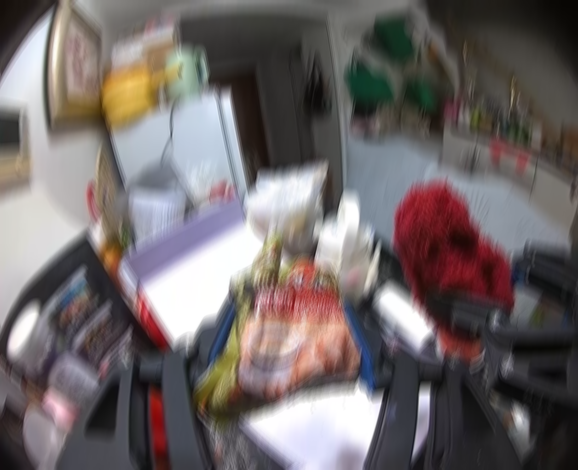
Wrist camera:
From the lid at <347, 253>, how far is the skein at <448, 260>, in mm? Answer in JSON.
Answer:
{"answer_mm": 216}
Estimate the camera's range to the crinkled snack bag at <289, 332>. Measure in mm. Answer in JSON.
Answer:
{"answer_mm": 78}
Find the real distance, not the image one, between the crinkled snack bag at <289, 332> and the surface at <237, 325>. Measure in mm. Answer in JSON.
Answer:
{"answer_mm": 25}
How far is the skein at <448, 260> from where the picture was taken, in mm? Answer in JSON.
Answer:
{"answer_mm": 98}
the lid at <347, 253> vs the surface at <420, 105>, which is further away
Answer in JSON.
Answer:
{"answer": "surface at <420, 105>"}
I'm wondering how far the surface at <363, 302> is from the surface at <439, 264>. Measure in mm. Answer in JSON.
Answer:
{"answer_mm": 323}
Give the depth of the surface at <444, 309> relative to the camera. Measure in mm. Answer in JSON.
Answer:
{"answer_mm": 100}
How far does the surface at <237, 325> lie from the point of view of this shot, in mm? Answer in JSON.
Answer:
{"answer_mm": 89}
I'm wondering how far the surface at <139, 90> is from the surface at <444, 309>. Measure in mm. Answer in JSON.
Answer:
{"answer_mm": 959}
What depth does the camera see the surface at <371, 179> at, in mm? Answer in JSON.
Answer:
{"answer_mm": 821}
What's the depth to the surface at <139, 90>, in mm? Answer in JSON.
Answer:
{"answer_mm": 517}
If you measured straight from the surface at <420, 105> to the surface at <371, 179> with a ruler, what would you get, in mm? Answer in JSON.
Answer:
{"answer_mm": 1709}
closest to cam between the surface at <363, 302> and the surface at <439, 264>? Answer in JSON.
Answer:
{"answer": "surface at <439, 264>"}
